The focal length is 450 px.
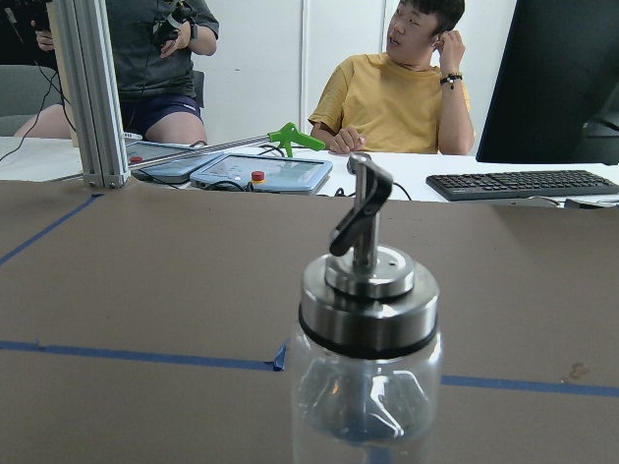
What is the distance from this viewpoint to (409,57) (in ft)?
4.810

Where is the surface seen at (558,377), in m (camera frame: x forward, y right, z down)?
(0.360, 0.198, 0.116)

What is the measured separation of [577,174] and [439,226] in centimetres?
72.2

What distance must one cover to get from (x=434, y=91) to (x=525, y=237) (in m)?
1.037

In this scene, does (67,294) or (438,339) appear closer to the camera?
(438,339)

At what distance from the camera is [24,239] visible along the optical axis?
564 millimetres

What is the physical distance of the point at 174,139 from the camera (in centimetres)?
148.7

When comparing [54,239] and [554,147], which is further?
[554,147]

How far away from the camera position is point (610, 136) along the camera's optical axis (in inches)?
31.12

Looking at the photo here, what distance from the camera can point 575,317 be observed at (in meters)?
0.437

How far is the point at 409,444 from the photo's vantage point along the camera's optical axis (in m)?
0.165

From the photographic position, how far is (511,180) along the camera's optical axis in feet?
3.556

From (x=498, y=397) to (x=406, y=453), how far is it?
20.7 cm

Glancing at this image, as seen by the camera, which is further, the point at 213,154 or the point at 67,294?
the point at 213,154

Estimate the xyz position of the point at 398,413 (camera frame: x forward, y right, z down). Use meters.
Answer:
(0.159, 0.031, 0.064)

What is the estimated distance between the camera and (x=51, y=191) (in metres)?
0.715

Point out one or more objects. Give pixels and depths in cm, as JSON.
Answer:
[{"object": "yellow shirt", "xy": [395, 109], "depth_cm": 150.3}, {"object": "bottle", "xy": [368, 370], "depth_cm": 15.3}]

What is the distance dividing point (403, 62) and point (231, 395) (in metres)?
1.388
